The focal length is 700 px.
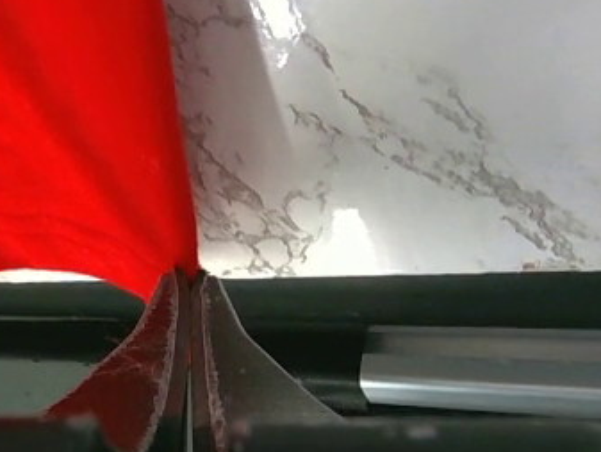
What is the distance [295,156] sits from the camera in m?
0.156

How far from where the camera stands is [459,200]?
0.153m

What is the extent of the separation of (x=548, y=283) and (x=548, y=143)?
0.039 m

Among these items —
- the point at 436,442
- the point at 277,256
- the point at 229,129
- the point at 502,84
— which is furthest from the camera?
the point at 277,256

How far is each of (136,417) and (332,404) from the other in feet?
0.074

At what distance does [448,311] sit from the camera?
190 mm

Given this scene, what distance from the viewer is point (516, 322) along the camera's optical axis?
0.613 ft

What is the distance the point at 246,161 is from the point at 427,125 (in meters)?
0.041

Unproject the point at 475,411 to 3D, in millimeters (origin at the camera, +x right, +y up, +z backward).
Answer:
(45, -49, -194)

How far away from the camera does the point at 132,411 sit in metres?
0.077

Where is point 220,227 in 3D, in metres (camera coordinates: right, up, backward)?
(-0.021, 0.000, -0.177)

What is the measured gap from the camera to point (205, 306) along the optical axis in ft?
0.397

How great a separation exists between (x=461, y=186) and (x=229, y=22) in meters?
0.059

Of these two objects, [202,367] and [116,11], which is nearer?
[202,367]

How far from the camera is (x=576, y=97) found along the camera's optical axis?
0.132 m

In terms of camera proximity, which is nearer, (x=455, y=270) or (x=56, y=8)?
(x=56, y=8)

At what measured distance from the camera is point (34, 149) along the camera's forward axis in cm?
16.9

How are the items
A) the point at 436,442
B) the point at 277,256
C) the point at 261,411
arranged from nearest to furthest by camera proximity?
the point at 436,442 < the point at 261,411 < the point at 277,256

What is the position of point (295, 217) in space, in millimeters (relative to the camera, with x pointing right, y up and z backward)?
(-2, 2, -168)

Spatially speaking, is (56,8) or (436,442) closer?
(436,442)

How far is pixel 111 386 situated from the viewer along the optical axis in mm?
85

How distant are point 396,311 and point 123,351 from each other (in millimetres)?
110
